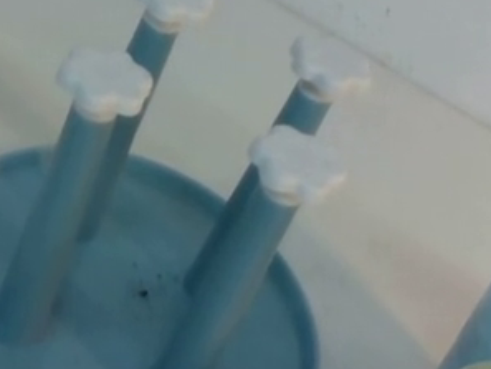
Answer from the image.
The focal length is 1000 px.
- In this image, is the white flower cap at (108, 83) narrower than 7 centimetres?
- yes
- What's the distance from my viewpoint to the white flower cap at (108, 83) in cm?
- around 32.7 centimetres
